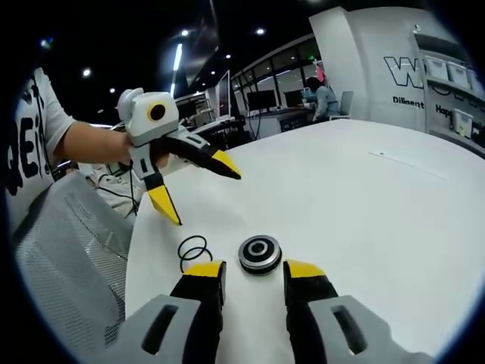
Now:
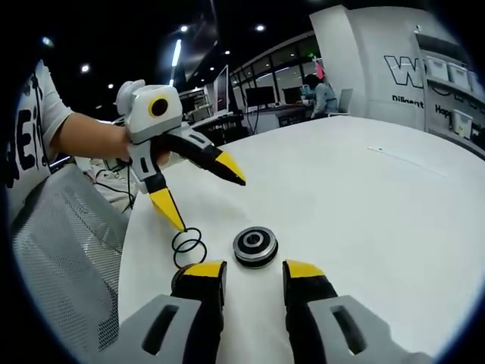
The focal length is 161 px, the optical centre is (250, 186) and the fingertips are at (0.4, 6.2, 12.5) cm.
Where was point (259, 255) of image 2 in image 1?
[263, 263]
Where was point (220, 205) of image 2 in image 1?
[223, 211]
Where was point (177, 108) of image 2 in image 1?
[174, 112]
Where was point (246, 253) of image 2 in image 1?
[251, 261]
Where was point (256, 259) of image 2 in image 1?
[260, 267]
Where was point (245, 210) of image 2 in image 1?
[247, 215]
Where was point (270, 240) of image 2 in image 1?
[274, 249]
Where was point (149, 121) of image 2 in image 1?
[148, 125]
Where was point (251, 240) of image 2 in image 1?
[255, 249]
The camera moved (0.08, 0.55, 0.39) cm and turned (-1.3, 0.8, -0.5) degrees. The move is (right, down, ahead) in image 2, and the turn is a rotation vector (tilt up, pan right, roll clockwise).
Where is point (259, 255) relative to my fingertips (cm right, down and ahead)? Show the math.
Match in image 1: (263, 263)
Lens distortion: small
Without the rotation = (263, 263) rotated by (1.3, -0.8, 0.5) degrees = (260, 259)
Disparity in y = 259 - 255 = 4 px, too small to triangulate
Estimated depth: about 13.1 cm
Right of the camera: about 0.8 cm
Down from the camera: about 6.1 cm
From the fingertips = (right, down, depth) - fingertips = (0.8, 6.1, 13.1) - (0.4, 6.2, 12.5) = (0.4, -0.1, 0.6) cm
Is that point where the fingertips would close? maybe
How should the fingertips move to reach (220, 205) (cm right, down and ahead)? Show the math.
Match in image 1: (223, 211)
Lens distortion: small
Without the rotation = (223, 211) rotated by (1.3, -0.8, 0.5) degrees = (221, 207)
Disparity in y = 207 - 205 = 2 px, too small to triangulate
Estimated depth: about 24.7 cm
Right of the camera = (x - centre x) * depth / focal length = (220 - 250) * 24.7 / 161 = -4.6 cm
Down from the camera = (y - centre y) * depth / focal length = (205 - 186) * 24.7 / 161 = 2.9 cm
From the fingertips = (right, down, depth) - fingertips = (-4.6, 2.9, 24.7) - (0.4, 6.2, 12.5) = (-5.0, -3.3, 12.2) cm
Is that point where the fingertips would close? no
